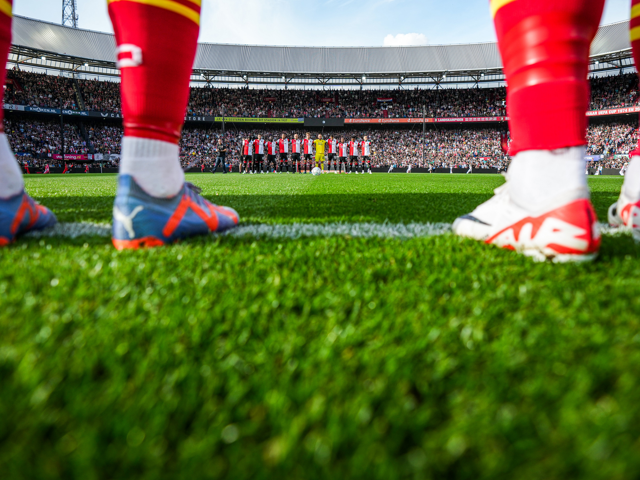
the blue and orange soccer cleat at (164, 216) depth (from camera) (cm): 69
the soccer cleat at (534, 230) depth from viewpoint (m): 0.60
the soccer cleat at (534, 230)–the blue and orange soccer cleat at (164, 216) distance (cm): 54
